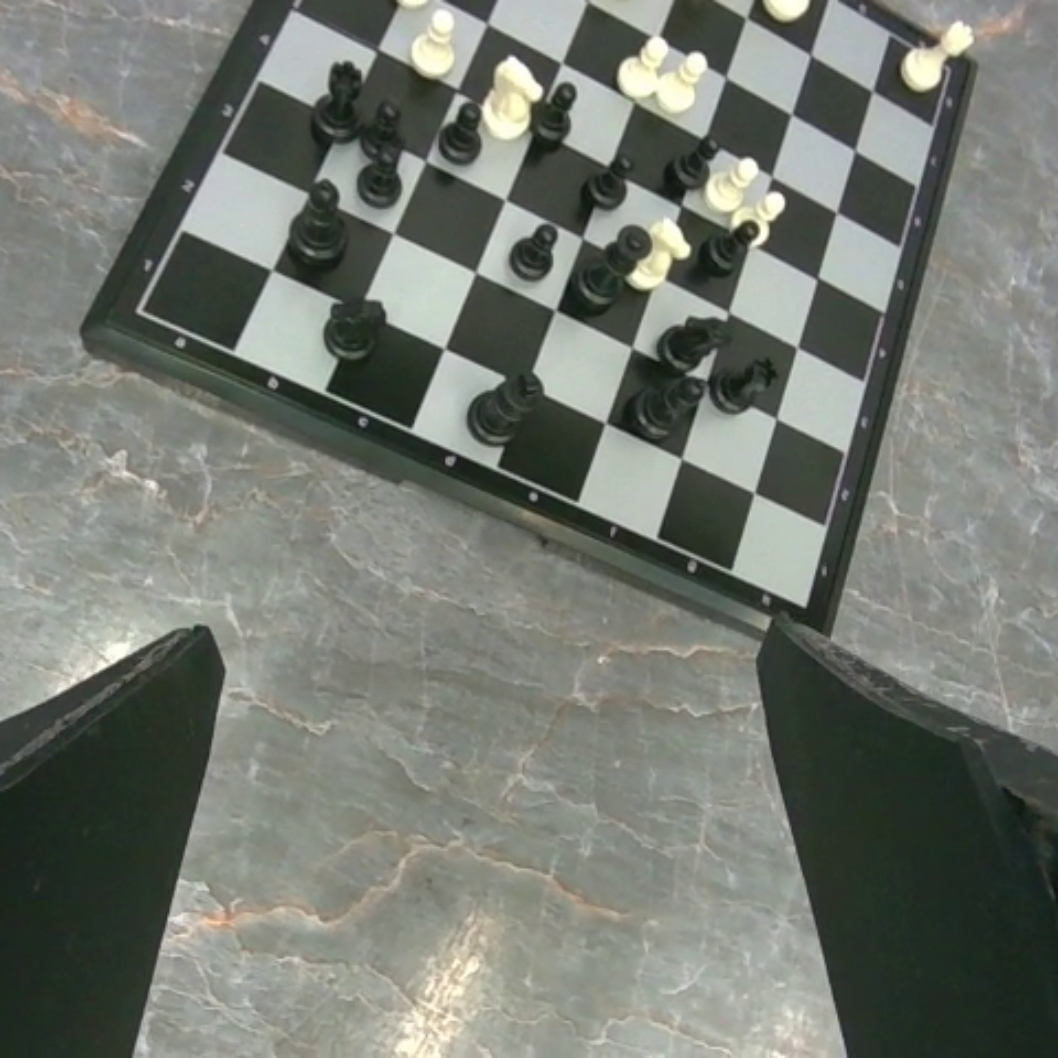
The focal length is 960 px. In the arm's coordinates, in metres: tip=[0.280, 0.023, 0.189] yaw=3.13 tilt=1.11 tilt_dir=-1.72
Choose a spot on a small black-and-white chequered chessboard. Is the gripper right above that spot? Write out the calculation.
Small black-and-white chequered chessboard: at (715, 512)
Spot straight below the gripper: (344, 696)
Gap right in the image ≈ 0.130 m
Gap up in the image ≈ 0.068 m
Image right, in the arm's axes = (cos(yaw), sin(yaw)) = (cos(3.13), sin(3.13)) = (-1.000, 0.012)
Image up, in the arm's axes = (-sin(yaw), cos(yaw)) = (-0.012, -1.000)
Move = gap right × image right + gap up × image up = 0.130 × (-1.000, 0.012) + 0.068 × (-0.012, -1.000) = (-0.131, -0.066) m
Target = tip + move = (0.280, 0.023) + (-0.131, -0.066) = (0.149, -0.043) m
Length of the move = √((-0.131)² + (-0.066)²) = 0.147 m
Lined up (within 0.02 m)? 0.147 ≥ 0.02, so no
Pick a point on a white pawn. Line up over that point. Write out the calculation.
White pawn: at (675, 93)
Spot straight below the gripper: (344, 696)
Gap right in the image ≈ 0.116 m
Gap up in the image ≈ 0.231 m
Image right, in the arm's axes = (cos(yaw), sin(yaw)) = (cos(3.13), sin(3.13)) = (-1.000, 0.012)
Image up, in the arm's axes = (-sin(yaw), cos(yaw)) = (-0.012, -1.000)
Move = gap right × image right + gap up × image up = 0.116 × (-1.000, 0.012) + 0.231 × (-0.012, -1.000) = (-0.119, -0.230) m
Target = tip + move = (0.280, 0.023) + (-0.119, -0.230) = (0.161, -0.207) m
Length of the move = √((-0.119)² + (-0.230)²) = 0.259 m
Lined up before moving (within 0.02 m)? 0.259 ≥ 0.02, so no
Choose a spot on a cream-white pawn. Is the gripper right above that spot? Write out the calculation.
Cream-white pawn: at (922, 67)
Spot straight below the gripper: (344, 696)
Gap right in the image ≈ 0.233 m
Gap up in the image ≈ 0.268 m
Image right, in the arm's axes = (cos(yaw), sin(yaw)) = (cos(3.13), sin(3.13)) = (-1.000, 0.012)
Image up, in the arm's axes = (-sin(yaw), cos(yaw)) = (-0.012, -1.000)
Move = gap right × image right + gap up × image up = 0.233 × (-1.000, 0.012) + 0.268 × (-0.012, -1.000) = (-0.236, -0.265) m
Target = tip + move = (0.280, 0.023) + (-0.236, -0.265) = (0.044, -0.242) m
Length of the move = √((-0.236)² + (-0.265)²) = 0.355 m
Lined up (within 0.02 m)? 0.355 ≥ 0.02, so no
